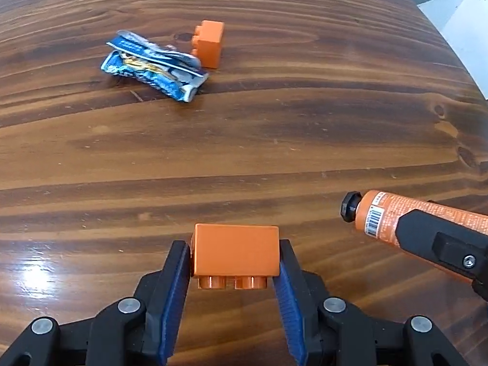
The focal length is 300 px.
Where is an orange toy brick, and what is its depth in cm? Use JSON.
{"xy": [245, 254], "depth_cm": 10.1}
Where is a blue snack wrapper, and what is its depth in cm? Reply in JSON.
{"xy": [175, 74], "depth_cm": 21.8}
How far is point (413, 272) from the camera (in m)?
0.187
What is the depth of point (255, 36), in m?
0.281
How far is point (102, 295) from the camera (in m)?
0.160
